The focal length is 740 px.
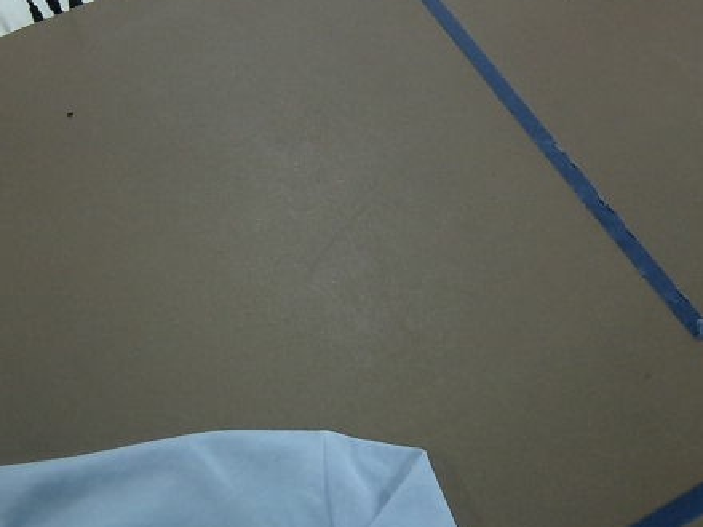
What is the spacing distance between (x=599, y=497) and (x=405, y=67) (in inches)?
9.75

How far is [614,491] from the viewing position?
0.968 feet

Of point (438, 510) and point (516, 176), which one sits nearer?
point (438, 510)

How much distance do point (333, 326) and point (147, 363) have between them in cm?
8.6

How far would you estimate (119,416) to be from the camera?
322mm

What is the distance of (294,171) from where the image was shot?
385 mm

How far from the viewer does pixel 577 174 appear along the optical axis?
375mm

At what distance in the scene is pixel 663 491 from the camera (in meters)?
0.294

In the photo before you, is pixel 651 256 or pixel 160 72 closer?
pixel 651 256

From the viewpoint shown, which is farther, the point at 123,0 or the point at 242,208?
the point at 123,0

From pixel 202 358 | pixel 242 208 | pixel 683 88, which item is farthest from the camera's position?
pixel 683 88

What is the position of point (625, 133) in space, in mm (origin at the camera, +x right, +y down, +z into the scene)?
(143, -68, 386)

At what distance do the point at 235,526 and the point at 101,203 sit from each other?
0.591 feet

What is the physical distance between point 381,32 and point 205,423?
0.245 meters

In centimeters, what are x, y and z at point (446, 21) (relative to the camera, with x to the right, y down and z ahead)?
(5.5, -14.0, 43.2)

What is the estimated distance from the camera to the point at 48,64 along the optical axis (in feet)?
1.413

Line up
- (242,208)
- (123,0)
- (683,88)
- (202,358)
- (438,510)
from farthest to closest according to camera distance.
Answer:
(123,0), (683,88), (242,208), (202,358), (438,510)

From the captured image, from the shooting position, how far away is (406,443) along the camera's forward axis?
31.0cm

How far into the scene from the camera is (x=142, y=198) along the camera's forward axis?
38.1cm

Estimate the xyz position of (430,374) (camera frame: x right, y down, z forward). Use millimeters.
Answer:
(35, 49, 325)

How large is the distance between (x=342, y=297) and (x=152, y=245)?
0.099m

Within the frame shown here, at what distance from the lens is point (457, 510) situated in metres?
0.295

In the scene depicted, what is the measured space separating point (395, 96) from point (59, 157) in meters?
0.182
